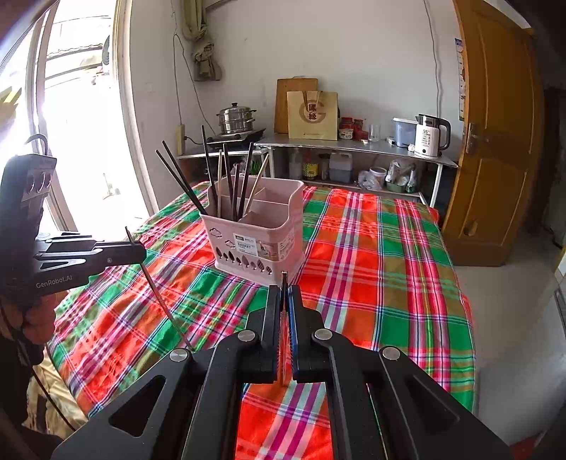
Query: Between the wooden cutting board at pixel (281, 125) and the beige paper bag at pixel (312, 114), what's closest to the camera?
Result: beige paper bag
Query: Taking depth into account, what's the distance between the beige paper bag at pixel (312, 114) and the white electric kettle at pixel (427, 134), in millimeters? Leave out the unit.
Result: 699
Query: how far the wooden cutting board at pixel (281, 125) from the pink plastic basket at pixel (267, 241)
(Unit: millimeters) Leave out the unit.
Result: 1469
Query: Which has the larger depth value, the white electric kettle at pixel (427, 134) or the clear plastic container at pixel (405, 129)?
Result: clear plastic container
